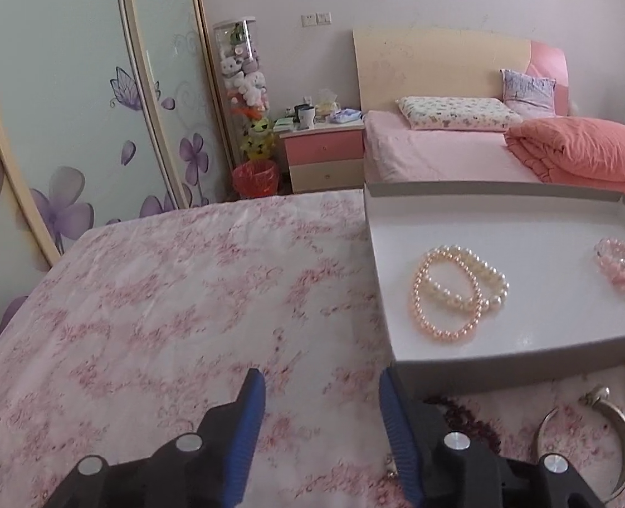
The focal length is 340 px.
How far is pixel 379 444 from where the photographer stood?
0.15 m

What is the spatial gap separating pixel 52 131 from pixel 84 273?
28.36 inches

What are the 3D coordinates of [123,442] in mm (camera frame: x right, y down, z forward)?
(-115, 108, 158)

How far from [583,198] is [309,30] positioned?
2003 millimetres

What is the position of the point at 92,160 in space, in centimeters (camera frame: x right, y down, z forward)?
(-70.8, -32.4, 91.3)

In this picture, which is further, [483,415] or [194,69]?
[194,69]

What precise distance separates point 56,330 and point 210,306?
16.9 centimetres

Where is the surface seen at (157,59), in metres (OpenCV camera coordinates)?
(-0.699, -0.904, 1.259)

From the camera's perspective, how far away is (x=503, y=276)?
0.727ft

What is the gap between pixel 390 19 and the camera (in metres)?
1.70

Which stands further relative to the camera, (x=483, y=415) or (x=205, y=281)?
(x=205, y=281)

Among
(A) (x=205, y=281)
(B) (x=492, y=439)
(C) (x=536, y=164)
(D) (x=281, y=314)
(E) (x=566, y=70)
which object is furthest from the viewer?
(E) (x=566, y=70)

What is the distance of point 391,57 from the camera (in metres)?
1.78

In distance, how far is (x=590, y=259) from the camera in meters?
0.23

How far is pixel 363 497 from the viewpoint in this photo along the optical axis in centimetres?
12.5

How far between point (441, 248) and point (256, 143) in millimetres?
1883

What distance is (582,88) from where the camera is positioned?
67.89 inches

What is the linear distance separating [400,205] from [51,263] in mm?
809

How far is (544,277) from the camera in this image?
0.741 ft

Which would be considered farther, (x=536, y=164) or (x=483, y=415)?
(x=536, y=164)

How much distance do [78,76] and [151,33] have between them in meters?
0.56

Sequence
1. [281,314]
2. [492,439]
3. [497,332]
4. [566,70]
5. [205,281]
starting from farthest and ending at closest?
[566,70]
[205,281]
[281,314]
[497,332]
[492,439]

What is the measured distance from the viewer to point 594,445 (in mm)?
114
